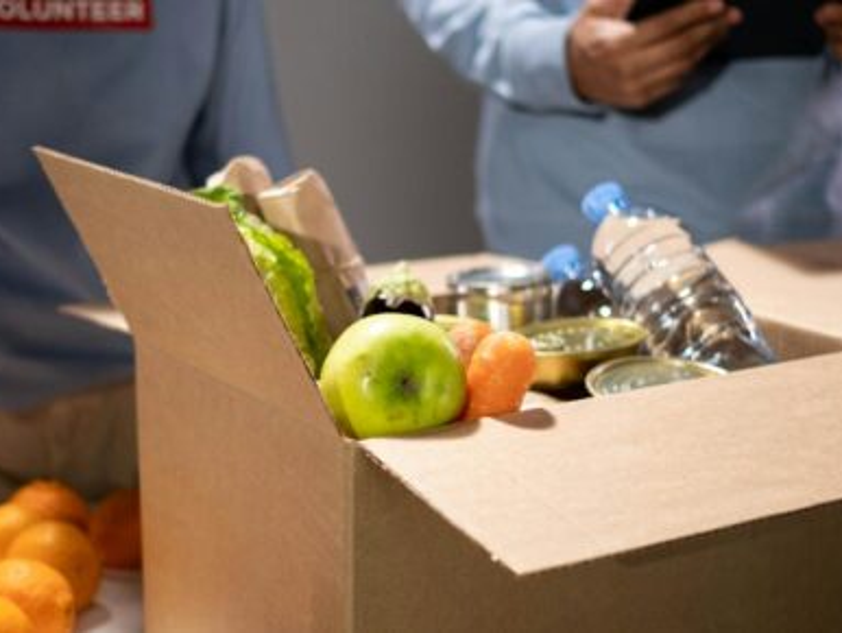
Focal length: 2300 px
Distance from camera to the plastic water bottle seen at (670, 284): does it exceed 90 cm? Yep.
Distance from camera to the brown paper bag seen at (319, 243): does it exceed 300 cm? Nope.
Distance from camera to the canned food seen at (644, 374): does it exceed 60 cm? Yep.
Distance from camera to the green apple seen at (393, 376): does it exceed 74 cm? Yep.
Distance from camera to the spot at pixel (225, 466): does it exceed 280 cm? Nope.
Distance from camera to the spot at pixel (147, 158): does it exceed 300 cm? Nope.
